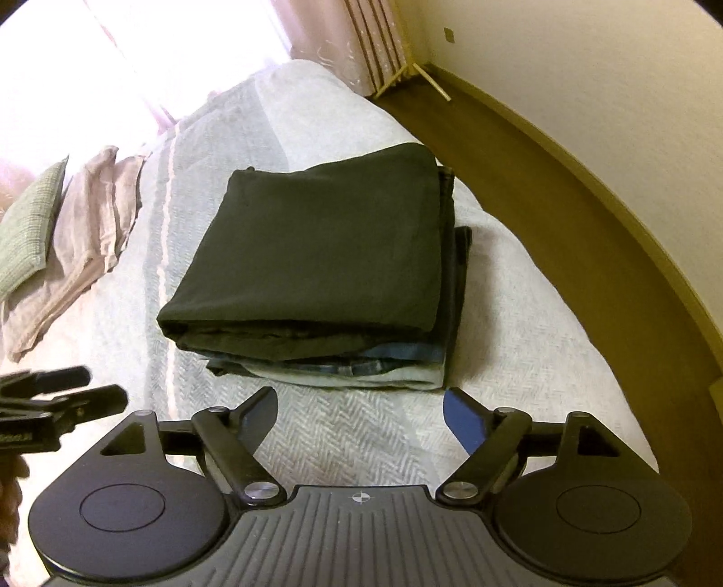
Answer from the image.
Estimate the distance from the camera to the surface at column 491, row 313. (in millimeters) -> 354 mm
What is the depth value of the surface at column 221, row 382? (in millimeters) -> 422 mm
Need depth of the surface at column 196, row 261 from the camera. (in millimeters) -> 358 mm
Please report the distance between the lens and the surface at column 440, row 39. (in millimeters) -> 1355 mm
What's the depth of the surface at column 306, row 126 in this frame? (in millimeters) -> 634 mm
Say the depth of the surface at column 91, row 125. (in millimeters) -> 1035 mm
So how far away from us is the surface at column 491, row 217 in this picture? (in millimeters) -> 424 mm
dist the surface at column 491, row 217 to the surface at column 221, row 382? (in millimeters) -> 435 mm
